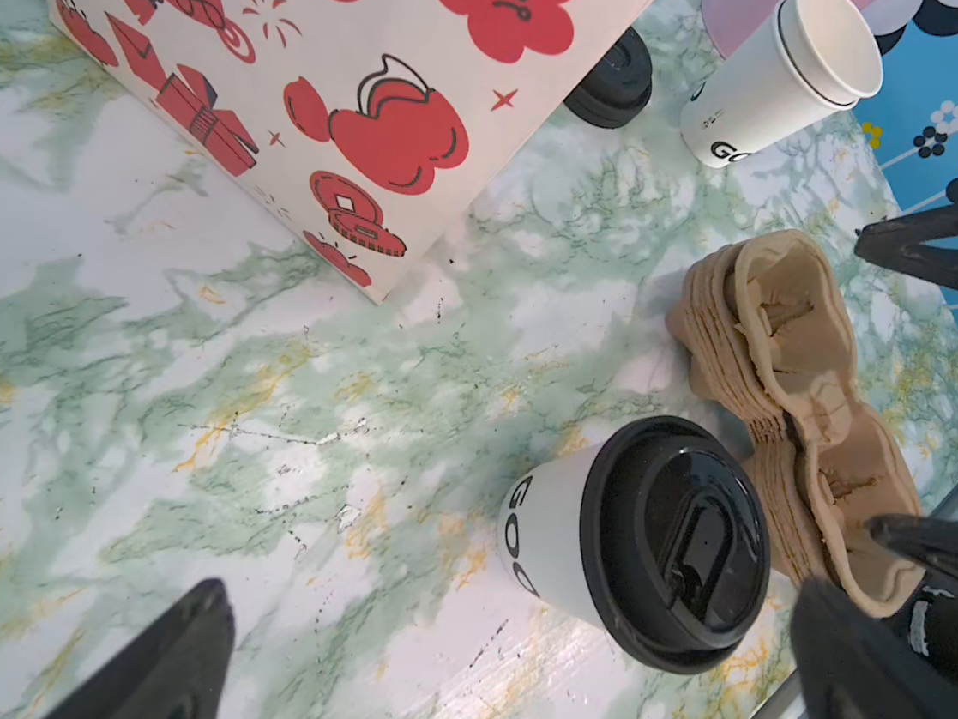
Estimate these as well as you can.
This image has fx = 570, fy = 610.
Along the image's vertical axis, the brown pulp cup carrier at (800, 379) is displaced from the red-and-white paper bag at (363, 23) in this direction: down.
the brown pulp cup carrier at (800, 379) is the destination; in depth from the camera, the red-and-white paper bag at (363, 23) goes farther
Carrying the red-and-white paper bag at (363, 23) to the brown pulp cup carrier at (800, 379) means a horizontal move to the right in the frame.
